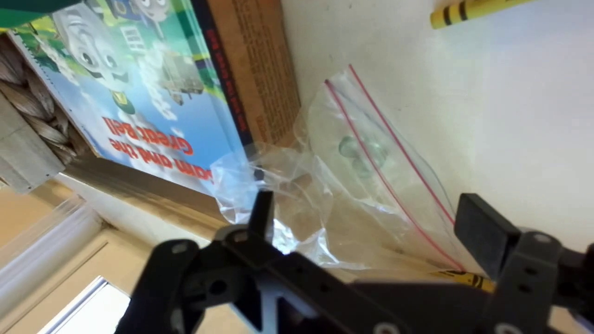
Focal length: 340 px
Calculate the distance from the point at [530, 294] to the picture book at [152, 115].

0.221m.

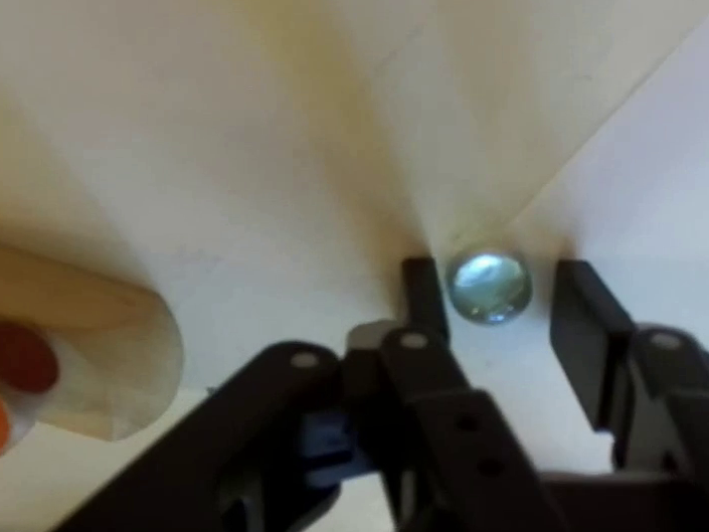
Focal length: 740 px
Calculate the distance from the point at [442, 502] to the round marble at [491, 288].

0.087m.

